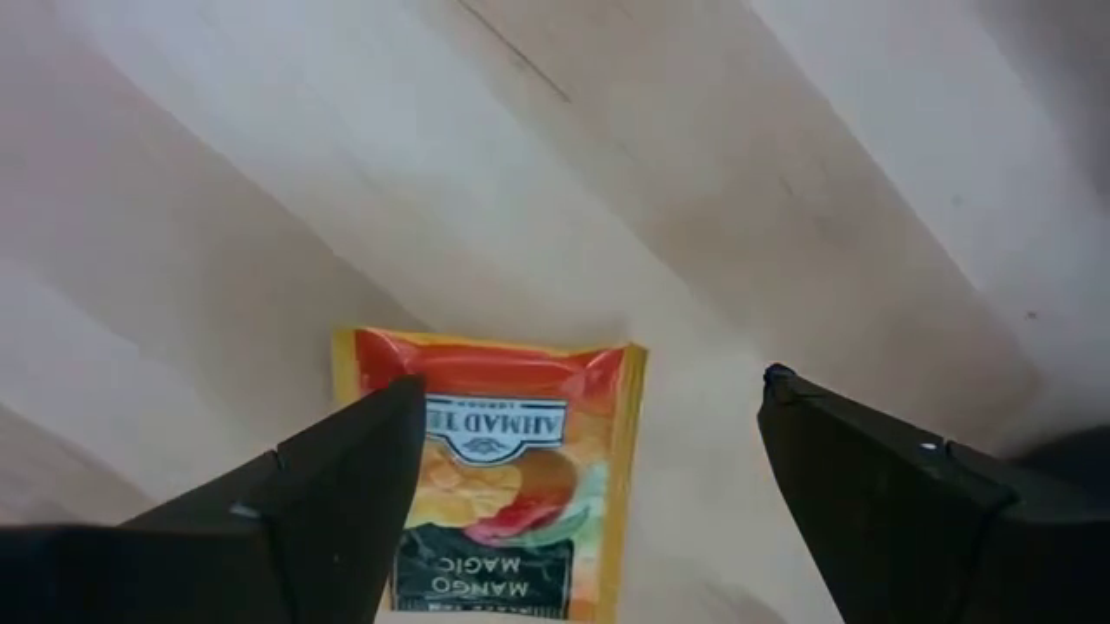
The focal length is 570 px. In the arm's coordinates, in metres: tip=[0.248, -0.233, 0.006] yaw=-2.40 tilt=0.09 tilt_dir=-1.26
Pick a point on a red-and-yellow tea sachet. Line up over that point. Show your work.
Red-and-yellow tea sachet: at (514, 527)
Spot straight below the gripper: (600, 384)
Error right in the picture ≈ -0.019 m
Error up in the picture ≈ -0.037 m
Picture right, in the arm's axes = (cos(yaw), sin(yaw)) = (cos(-2.40), sin(-2.40)) = (-0.737, -0.675)
Picture up, in the arm's axes = (-sin(yaw), cos(yaw)) = (0.675, -0.737)
Move = error right · picture right + error up · picture up = -0.019 · (-0.737, -0.675) + (-0.037) · (0.675, -0.737) = (-0.011, 0.040) m
Target = tip + move = (0.248, -0.233) + (-0.011, 0.040) = (0.237, -0.193) m
Distance to move = √((-0.011)² + 0.040²) = 0.041 m
Lined up to begin with (within 0.02 m)? 0.041 ≥ 0.02, so no
